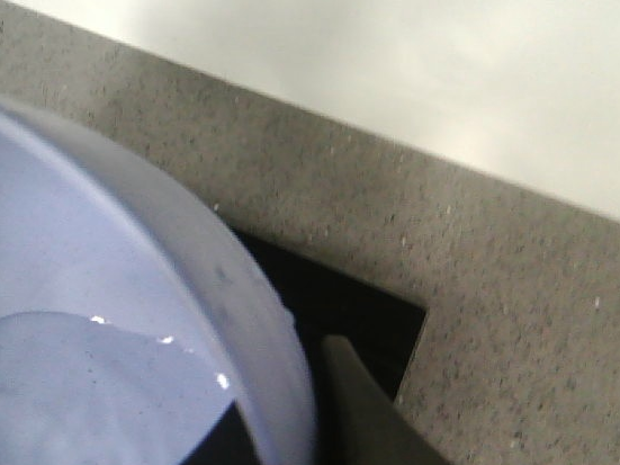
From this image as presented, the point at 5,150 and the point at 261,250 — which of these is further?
the point at 261,250

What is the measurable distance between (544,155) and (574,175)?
0.03 metres

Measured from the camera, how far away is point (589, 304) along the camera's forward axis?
0.35 meters

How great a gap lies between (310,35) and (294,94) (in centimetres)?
6.6

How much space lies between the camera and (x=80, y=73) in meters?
0.44

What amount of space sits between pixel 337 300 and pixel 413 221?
78mm

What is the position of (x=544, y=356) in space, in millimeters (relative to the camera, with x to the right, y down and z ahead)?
(143, 76, 340)

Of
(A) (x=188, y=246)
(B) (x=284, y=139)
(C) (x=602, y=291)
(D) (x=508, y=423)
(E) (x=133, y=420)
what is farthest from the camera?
(B) (x=284, y=139)

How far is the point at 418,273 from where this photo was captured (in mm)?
362

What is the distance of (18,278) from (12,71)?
1.141ft

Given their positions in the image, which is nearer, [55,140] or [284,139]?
[55,140]

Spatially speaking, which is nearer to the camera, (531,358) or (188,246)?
(188,246)

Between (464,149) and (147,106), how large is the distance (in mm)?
237

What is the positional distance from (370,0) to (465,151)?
13.0 centimetres

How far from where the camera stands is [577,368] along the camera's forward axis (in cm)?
33.7

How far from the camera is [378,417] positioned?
0.271 feet

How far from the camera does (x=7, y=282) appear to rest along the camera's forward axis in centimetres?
16.3

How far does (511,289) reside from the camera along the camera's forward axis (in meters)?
0.36

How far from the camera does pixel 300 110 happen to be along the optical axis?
41.3 centimetres

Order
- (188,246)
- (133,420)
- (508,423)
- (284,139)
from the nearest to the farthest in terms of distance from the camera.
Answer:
(188,246) < (133,420) < (508,423) < (284,139)

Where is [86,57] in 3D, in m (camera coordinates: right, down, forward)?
(-0.179, -0.140, 0.443)

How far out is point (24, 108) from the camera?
10.0 centimetres

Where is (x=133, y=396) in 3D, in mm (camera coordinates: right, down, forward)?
(-51, 48, 160)
